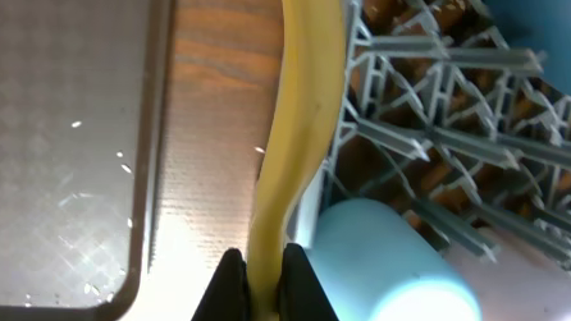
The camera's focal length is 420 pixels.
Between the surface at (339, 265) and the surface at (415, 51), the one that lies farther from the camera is the surface at (415, 51).
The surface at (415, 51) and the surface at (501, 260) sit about 14.8cm from each other.
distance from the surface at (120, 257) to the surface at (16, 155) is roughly 10.0cm
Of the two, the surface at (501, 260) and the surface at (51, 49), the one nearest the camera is the surface at (51, 49).
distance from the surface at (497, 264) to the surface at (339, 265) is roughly 12.5cm
